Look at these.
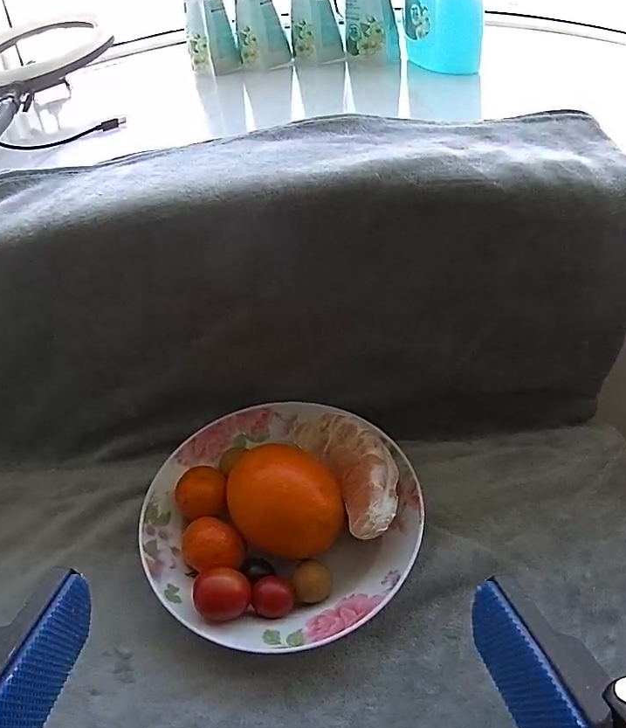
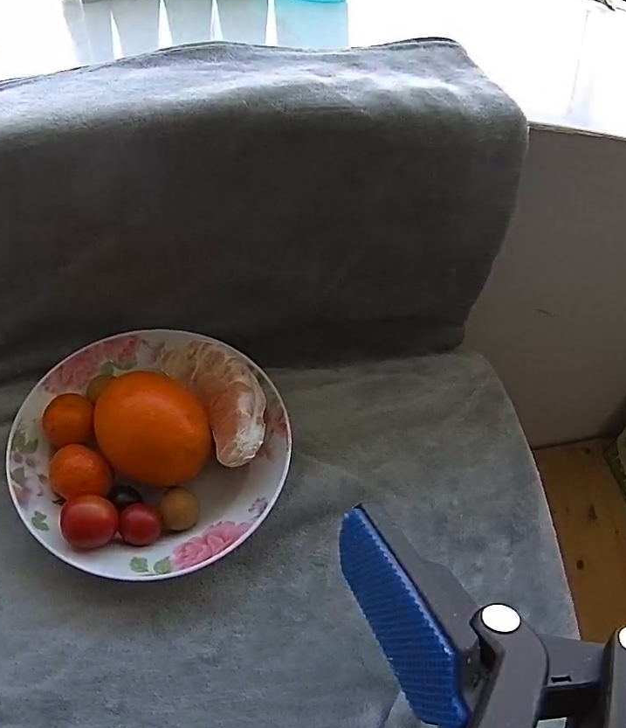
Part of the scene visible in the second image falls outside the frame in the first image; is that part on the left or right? right
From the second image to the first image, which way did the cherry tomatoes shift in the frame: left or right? right
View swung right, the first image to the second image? yes
